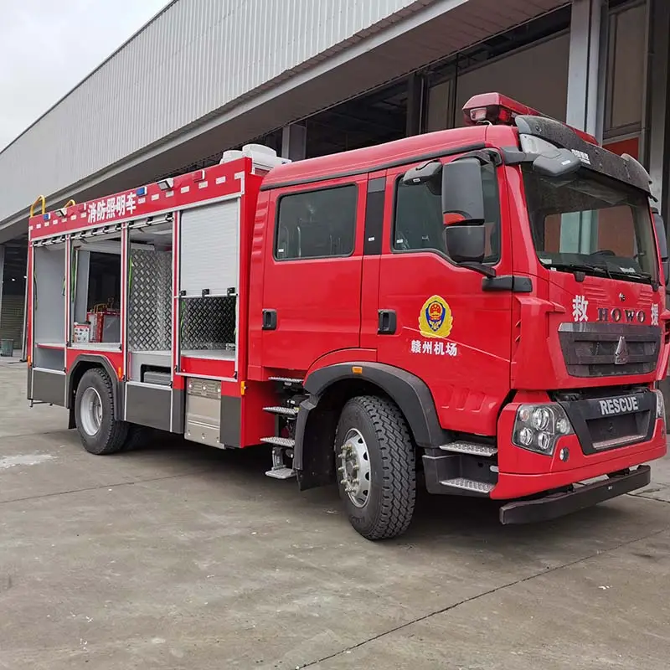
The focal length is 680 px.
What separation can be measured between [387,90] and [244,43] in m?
3.20

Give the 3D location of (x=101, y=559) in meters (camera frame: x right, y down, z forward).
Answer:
(-1.52, 1.46, 4.43)

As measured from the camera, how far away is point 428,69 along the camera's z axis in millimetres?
12289

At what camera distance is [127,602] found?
3742 mm

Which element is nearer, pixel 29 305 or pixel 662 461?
pixel 662 461

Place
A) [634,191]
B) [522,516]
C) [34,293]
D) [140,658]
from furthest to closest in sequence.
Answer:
[34,293]
[634,191]
[522,516]
[140,658]

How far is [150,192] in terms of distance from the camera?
7.03m

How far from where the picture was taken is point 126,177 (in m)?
17.6

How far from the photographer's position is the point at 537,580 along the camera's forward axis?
13.5 ft

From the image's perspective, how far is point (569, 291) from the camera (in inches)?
164

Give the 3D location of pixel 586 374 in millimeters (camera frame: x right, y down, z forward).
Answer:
(1574, 249, 4258)

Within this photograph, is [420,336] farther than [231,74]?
No

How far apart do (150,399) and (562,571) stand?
4.36m

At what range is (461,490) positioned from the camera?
4.24m

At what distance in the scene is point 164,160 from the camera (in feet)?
51.0

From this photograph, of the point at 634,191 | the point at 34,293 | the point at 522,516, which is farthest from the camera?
the point at 34,293

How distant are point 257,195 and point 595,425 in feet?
10.7

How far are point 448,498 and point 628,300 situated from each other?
240 centimetres

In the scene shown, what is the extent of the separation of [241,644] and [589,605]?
1917 mm

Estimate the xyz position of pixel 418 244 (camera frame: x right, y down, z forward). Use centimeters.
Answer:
(56, -60, 457)

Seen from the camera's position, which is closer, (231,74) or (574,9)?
(574,9)

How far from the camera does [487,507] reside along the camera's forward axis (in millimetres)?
5793

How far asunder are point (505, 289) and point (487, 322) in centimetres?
23
